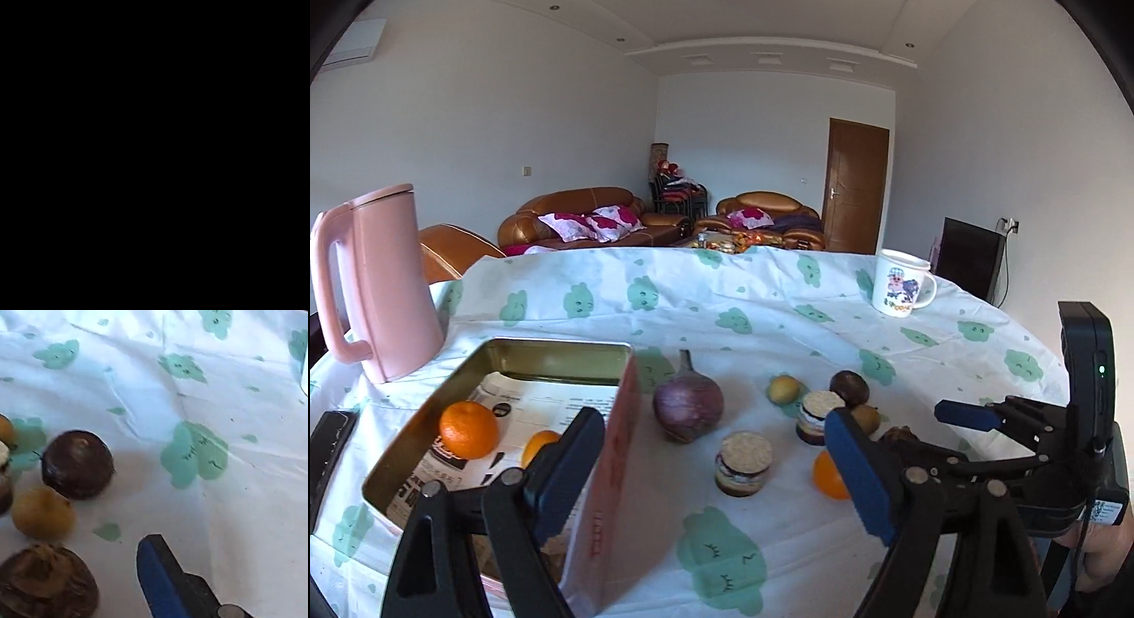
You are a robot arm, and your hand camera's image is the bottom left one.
Q1. Estimate the camera's range to the dark round fruit at (77, 462). Use m. Round it. Use a full sentence.
A1. The dark round fruit at (77, 462) is at a depth of 0.18m.

Q2. Give the depth of the brown flattish fruit at (45, 586) relative to the camera. Use m. Round it. Use a full sentence.
A2. The image puts the brown flattish fruit at (45, 586) at a depth of 0.12m.

Q3. How much farther into the scene does the surface at (175, 333) lie than the surface at (117, 462) in m? Round it. Use a full sentence.
A3. Seen from the camera, the surface at (175, 333) lies further off than the surface at (117, 462) by about 0.18m.

Q4. Estimate the camera's range to the surface at (24, 448). Use m. Round it. Use a full sentence.
A4. The surface at (24, 448) appears at a camera distance of 0.21m.

